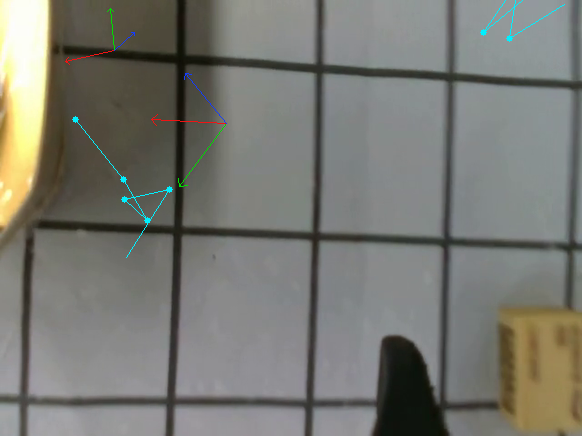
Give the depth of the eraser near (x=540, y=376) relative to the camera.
15.5 cm
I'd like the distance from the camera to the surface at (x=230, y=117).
15.6 cm
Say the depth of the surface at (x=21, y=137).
11.1 cm
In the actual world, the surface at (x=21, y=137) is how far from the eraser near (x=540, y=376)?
14.4 cm
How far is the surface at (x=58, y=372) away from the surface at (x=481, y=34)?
14.9 cm
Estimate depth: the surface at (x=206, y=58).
15.1 cm
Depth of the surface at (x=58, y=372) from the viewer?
15.0 cm
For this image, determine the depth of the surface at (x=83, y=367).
15.0 cm
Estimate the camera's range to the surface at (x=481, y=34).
15.7 cm
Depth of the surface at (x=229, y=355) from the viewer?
15.6 cm
